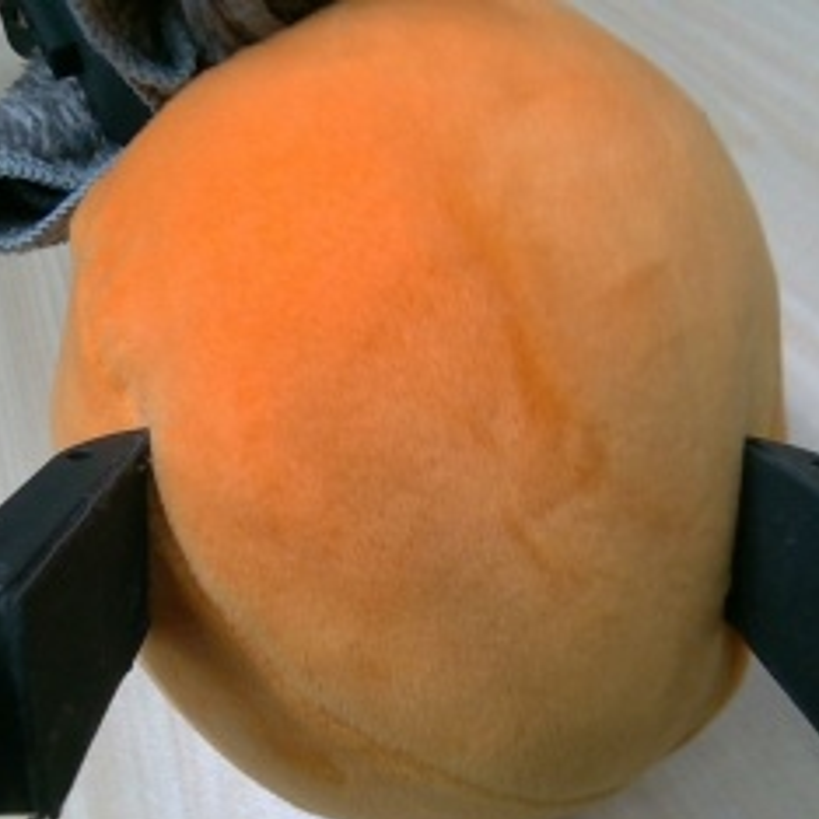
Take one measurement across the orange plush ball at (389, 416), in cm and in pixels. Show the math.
Physical size ≈ 9.2 cm
Edges: (57, 416), (778, 416)
Size in pixels = 778 - 57 = 721 px
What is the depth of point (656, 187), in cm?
8.0
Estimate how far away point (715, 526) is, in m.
0.085
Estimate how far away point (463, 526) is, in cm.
7.4
